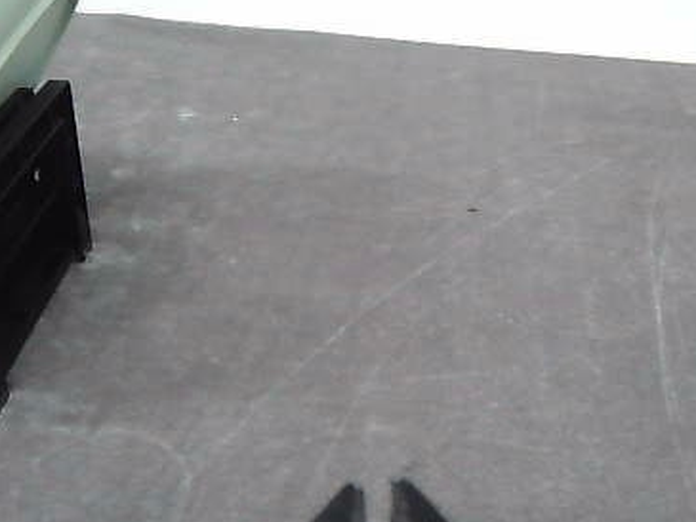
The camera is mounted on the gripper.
Input: distance camera the point at <54, 162>
A rough figure will do.
Output: 0.34 meters
Input: So is the point at <414, 347> further from the camera than 0.23 meters, would you say?
Output: Yep
Input: Looking at this photo, is the point at <111, 345> farther from the camera than the point at <195, 254>?
Output: Nope
Input: What's the depth to the point at <363, 395>? A rough figure will do.
Output: 0.32 meters
Input: In this image, which is closer: the point at <294, 425> or the point at <367, 271>?
Output: The point at <294, 425>
Input: Tell me how far it is between the point at <414, 347> and the point at <294, 425>. A rough figure will do.
Output: 0.07 meters
